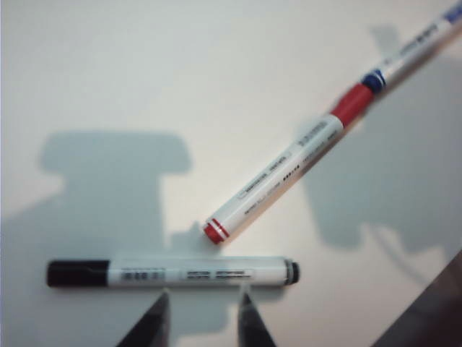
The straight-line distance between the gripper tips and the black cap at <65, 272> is 0.119 meters.
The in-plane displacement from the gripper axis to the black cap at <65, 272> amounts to 0.084 meters left and 0.053 meters down.
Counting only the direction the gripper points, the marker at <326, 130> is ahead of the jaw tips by 0.138 meters.
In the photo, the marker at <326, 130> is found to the right of the gripper.
